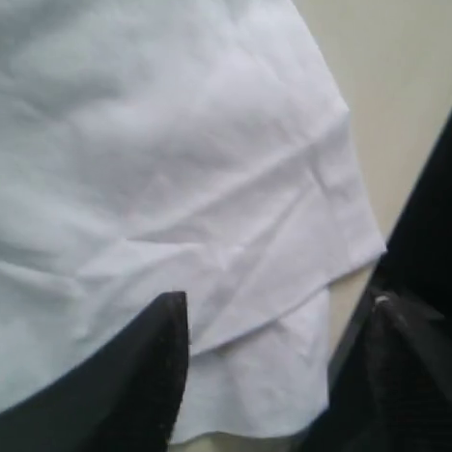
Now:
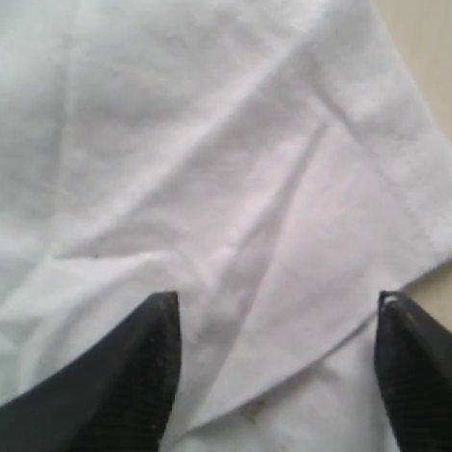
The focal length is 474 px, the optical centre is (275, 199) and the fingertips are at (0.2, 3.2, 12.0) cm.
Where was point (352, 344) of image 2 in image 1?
[297, 311]
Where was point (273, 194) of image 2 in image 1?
[273, 219]
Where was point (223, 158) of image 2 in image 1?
[250, 195]
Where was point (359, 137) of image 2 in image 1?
[327, 195]
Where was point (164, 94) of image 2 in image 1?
[228, 154]
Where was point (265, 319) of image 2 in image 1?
[250, 292]
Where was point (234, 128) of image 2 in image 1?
[261, 180]
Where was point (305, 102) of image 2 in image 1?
[304, 172]
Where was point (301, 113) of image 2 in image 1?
[300, 177]
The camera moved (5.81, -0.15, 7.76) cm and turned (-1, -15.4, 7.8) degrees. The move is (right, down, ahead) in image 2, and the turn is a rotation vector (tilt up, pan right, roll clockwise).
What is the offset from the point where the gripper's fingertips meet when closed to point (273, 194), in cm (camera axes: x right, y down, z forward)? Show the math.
Match in image 1: (273, 219)
Lens distortion: small
Without the rotation = (273, 219) rotated by (1, 15.4, -7.8) degrees = (405, 202)
Parallax in x = 405 − 273 = 132 px
Pixels from centre = 405 − 275 = 130 px
Depth = (focal length × move right − pixels from centre × move ahead) / parallax = (474 × 5.81 − 130 × 7.76) / 132 = (2753.94 − 1008.8) / 132 = 1745.14 / 132 = 13.2 cm
Right of the camera = (x − centre x) × depth / focal length = (273 − 275) × 13.2 / 474 = -0.1 cm
Down from the camera = (y − centre y) × depth / focal length = (194 − 199) × 13.2 / 474 = -0.1 cm
From the fingertips = (right, down, depth) − fingertips = (-0.1, -0.1, 13.2) − (0.2, 3.2, 12.0) = (-0.3, -3.3, 1.2) cm
If I closed now, would that point be between the fingertips? no
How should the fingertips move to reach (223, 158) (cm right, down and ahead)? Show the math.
Match in image 1: (250, 195)
Lens distortion: small
Without the rotation = (250, 195) rotated by (1, 15.4, -7.8) degrees = (378, 181)
Parallax in x = 378 − 223 = 155 px
Pixels from centre = 378 − 275 = 103 px
Depth = (focal length × move right − pixels from centre × move ahead) / parallax = (474 × 5.81 − 103 × 7.76) / 155 = (2753.94 − 799.28) / 155 = 1954.66 / 155 = 12.6 cm
Right of the camera = (x − centre x) × depth / focal length = (223 − 275) × 12.6 / 474 = -1.4 cm
Down from the camera = (y − centre y) × depth / focal length = (158 − 199) × 12.6 / 474 = -1.1 cm
From the fingertips = (right, down, depth) − fingertips = (-1.4, -1.1, 12.6) − (0.2, 3.2, 12.0) = (-1.6, -4.3, 0.6) cm
If I closed now, would that point be between the fingertips? no
